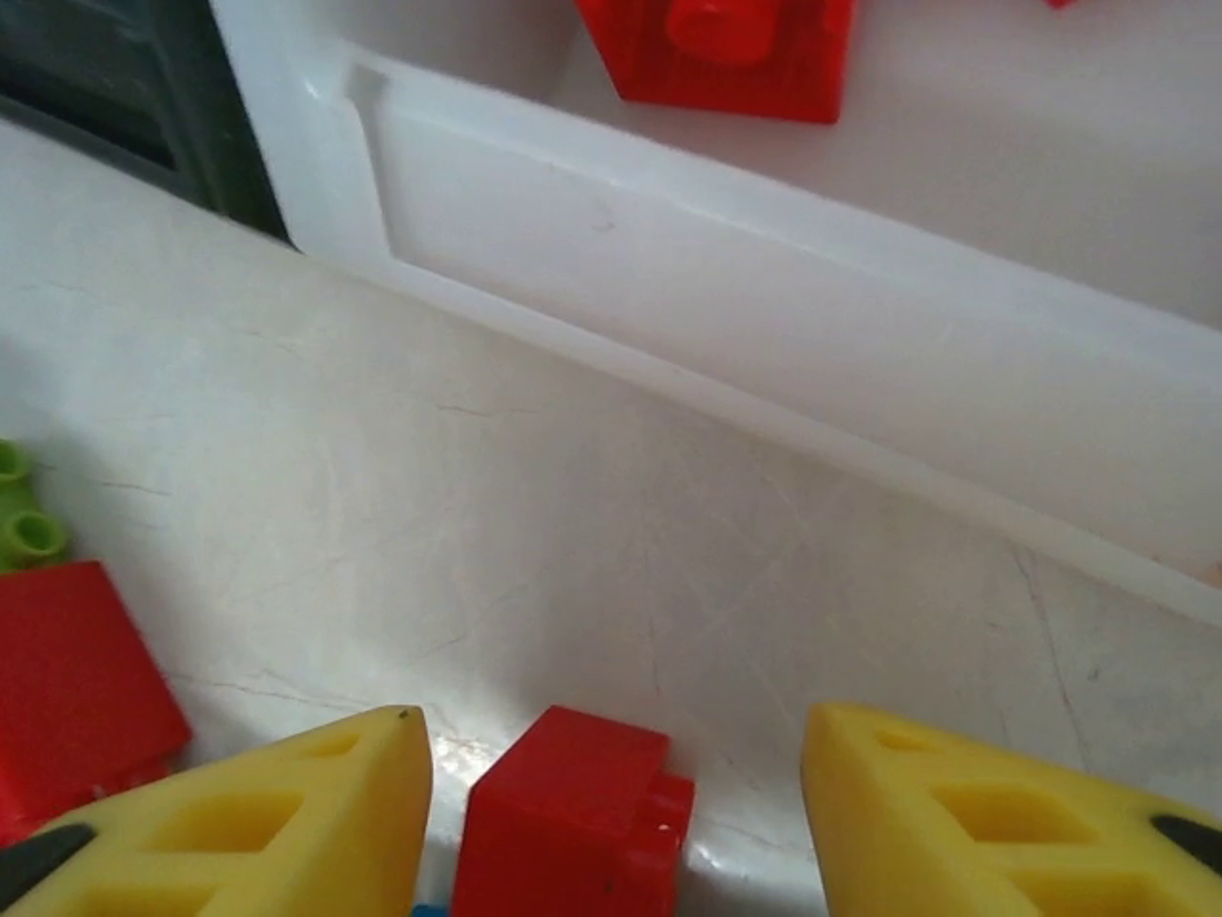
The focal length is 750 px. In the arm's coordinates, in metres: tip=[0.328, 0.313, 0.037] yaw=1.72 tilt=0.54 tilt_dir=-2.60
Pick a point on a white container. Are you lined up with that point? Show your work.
White container: pixel (902, 291)
Spot straight below the gripper: (645, 697)
Offset right in the image ≈ 0.031 m
Offset up in the image ≈ 0.048 m
Image right, in the arm's axes = (cos(yaw), sin(yaw)) = (cos(1.72), sin(1.72)) = (-0.149, 0.989)
Image up, in the arm's axes = (-sin(yaw), cos(yaw)) = (-0.989, -0.149)
Move = offset right × image right + offset up × image up = 0.031 × (-0.149, 0.989) + 0.048 × (-0.989, -0.149) = (-0.052, 0.024) m
New position = tip + move = (0.328, 0.313) + (-0.052, 0.024) = (0.276, 0.337) m
Length of the move = √((-0.052)² + 0.024²) = 0.057 m
Lined up (within 0.02 m)? 0.057 ≥ 0.02, so no
